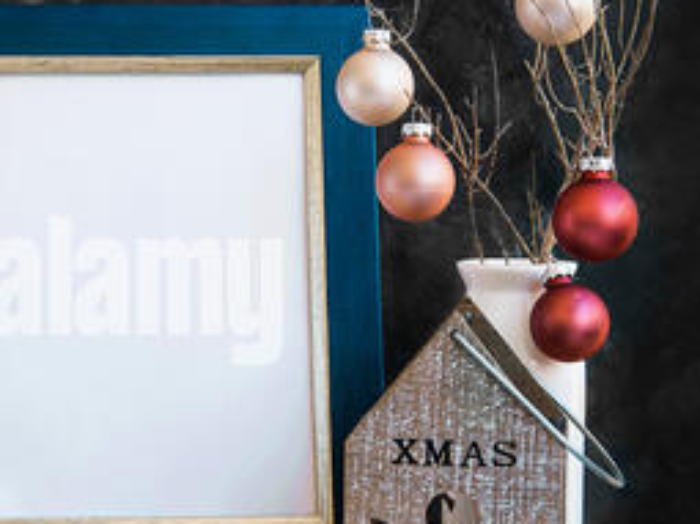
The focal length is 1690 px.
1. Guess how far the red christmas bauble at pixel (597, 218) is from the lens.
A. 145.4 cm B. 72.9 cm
B. 72.9 cm
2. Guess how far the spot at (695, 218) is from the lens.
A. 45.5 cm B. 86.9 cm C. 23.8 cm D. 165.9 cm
B. 86.9 cm
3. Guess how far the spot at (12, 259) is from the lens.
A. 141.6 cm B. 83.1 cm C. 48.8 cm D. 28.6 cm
B. 83.1 cm
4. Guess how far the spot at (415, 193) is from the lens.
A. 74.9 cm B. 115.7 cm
A. 74.9 cm
